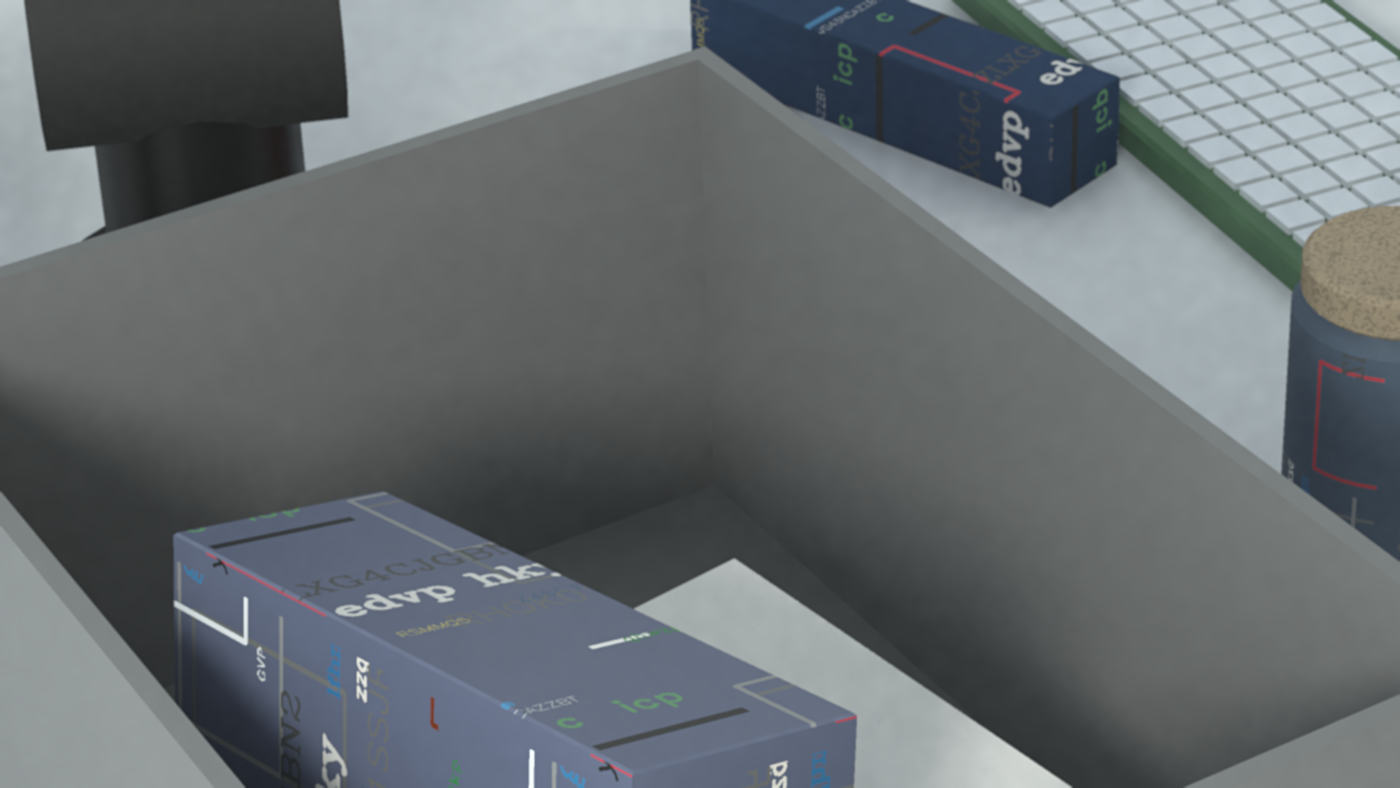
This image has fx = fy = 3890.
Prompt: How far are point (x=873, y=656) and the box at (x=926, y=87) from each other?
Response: 0.46 m

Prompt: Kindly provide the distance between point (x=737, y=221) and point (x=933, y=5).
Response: 0.41 m

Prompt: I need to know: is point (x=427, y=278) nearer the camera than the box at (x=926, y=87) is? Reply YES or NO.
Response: YES

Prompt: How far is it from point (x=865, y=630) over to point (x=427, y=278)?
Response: 0.19 m

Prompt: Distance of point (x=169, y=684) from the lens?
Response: 1.27 m

